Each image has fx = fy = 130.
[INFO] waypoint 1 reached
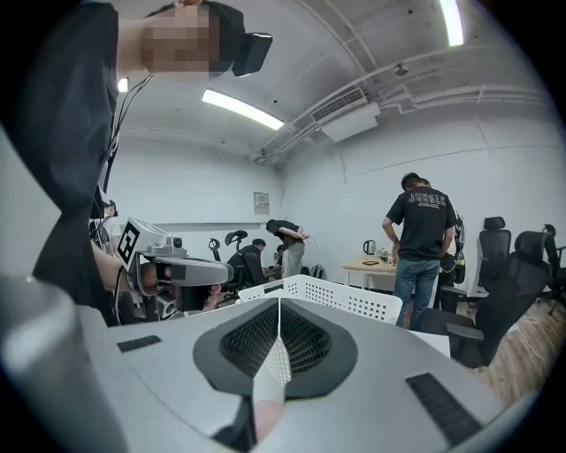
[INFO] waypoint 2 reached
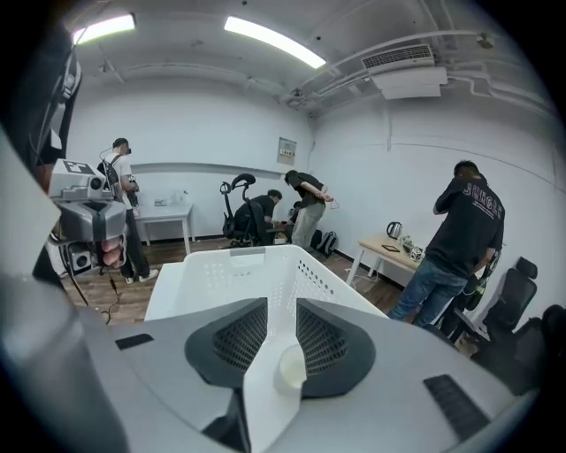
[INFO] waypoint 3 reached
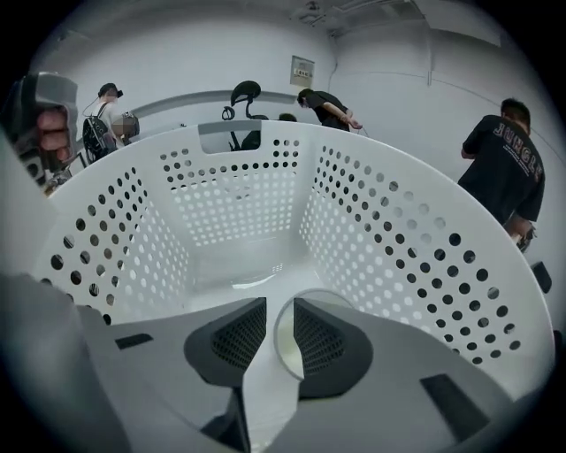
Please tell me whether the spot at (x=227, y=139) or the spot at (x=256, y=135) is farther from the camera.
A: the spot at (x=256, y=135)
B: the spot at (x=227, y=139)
B
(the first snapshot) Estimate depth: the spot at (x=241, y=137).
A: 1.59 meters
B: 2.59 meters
B
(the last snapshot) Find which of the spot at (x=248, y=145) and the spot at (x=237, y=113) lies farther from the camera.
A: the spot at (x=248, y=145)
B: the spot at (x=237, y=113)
B
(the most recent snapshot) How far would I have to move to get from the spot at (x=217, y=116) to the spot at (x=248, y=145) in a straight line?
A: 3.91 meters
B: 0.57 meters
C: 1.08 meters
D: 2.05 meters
C
